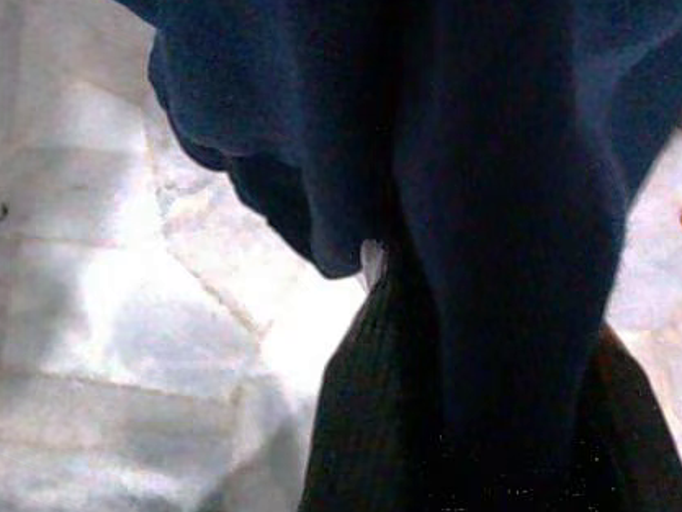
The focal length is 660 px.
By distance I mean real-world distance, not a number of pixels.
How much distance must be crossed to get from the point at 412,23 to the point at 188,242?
761mm

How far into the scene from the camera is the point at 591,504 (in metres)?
0.059

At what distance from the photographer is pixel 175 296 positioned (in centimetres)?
78.1

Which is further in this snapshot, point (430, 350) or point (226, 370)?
point (226, 370)

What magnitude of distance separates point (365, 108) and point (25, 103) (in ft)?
3.053

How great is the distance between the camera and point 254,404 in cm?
73.4

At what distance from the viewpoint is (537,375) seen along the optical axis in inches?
2.31

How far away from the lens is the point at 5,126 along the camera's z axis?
87.8 cm

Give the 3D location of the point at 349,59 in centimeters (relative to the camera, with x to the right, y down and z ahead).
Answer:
(0.1, -2.0, 6.8)

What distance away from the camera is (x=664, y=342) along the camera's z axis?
2.371 feet

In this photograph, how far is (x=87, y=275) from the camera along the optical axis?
80.0 cm

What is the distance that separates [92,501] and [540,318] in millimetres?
759

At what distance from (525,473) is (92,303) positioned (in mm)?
787

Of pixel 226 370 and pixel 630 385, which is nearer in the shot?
pixel 630 385

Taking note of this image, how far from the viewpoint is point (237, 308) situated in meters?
0.768

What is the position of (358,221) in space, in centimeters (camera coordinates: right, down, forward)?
(0.2, -0.4, 8.6)

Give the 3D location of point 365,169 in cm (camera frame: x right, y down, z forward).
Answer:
(0.3, -1.0, 7.7)

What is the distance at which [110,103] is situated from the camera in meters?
0.875

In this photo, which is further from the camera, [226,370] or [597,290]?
[226,370]
